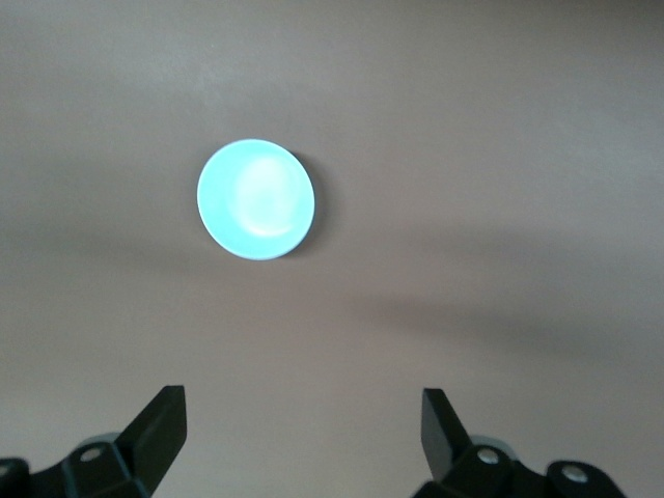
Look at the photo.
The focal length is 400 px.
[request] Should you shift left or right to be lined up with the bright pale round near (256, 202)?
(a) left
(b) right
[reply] a
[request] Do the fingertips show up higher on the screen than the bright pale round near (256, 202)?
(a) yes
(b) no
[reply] b
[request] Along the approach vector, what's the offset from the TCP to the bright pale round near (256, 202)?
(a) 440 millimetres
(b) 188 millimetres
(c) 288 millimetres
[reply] c
